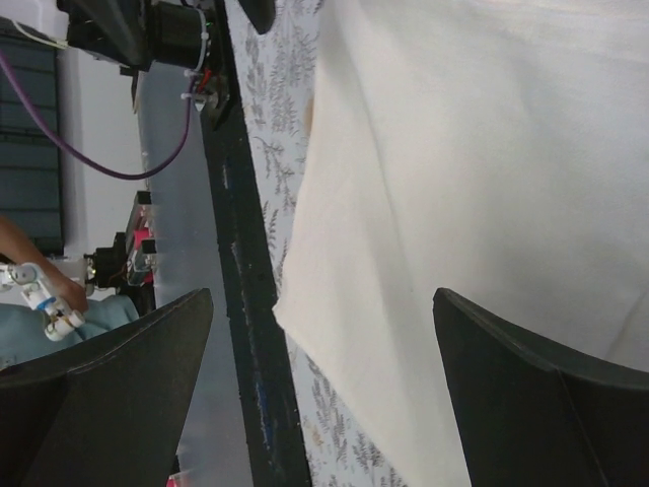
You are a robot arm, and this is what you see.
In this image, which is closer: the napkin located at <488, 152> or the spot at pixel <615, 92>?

The closer one is the spot at pixel <615, 92>.

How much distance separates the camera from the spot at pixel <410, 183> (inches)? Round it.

8 in.

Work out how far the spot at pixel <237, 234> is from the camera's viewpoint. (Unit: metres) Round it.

0.42 m.

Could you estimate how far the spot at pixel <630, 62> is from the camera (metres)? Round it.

Estimated at 0.13 m.

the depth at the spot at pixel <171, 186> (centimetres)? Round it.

66 cm, roughly.

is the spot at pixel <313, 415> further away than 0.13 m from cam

Yes

